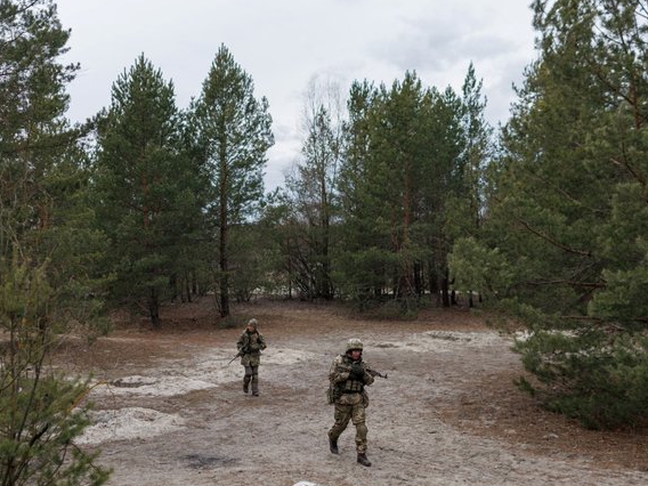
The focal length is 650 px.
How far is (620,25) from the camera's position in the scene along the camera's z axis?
10.6m

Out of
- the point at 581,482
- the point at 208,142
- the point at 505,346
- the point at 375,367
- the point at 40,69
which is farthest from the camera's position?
the point at 208,142

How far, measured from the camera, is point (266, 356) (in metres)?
18.0

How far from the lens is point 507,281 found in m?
10.3

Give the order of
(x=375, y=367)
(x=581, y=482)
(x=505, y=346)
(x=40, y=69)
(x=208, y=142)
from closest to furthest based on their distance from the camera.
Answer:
1. (x=581, y=482)
2. (x=40, y=69)
3. (x=375, y=367)
4. (x=505, y=346)
5. (x=208, y=142)

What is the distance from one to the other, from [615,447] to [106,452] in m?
7.26

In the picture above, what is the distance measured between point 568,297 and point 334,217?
22.4m

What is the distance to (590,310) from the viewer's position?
9.57m

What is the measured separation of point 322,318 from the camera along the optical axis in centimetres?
2845

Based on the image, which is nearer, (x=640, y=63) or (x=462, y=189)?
(x=640, y=63)

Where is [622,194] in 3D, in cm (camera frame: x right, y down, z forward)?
(408, -67, 951)

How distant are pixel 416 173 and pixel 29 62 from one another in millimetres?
17985

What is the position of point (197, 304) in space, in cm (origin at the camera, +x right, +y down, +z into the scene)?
(-648, 314, 3257)

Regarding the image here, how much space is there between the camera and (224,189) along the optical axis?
26.2 metres

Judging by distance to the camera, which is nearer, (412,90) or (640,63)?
(640,63)

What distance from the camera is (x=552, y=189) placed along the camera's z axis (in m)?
11.3

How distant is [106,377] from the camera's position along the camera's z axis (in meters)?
15.0

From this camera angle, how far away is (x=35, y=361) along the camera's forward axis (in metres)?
4.12

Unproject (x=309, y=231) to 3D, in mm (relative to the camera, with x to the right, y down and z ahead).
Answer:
(-786, -608, 33320)

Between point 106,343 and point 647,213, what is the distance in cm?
1614

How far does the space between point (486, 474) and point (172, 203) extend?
1757 cm

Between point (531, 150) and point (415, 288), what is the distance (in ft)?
75.3

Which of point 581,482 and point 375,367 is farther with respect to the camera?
point 375,367
